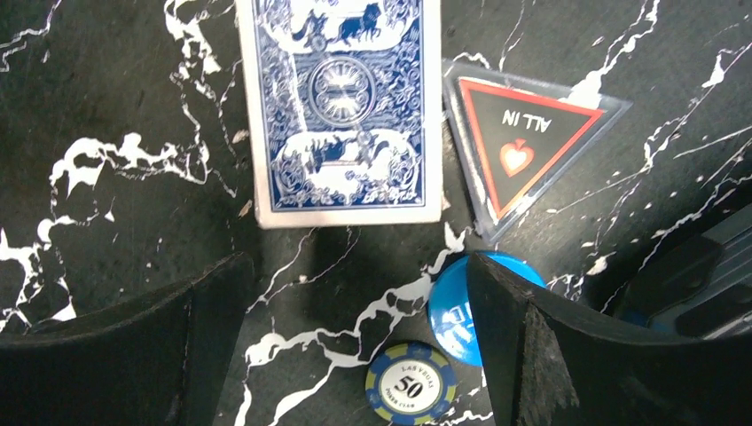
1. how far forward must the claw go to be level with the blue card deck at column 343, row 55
3.9 cm
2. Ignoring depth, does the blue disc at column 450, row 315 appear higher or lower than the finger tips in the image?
lower
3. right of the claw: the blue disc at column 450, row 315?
yes
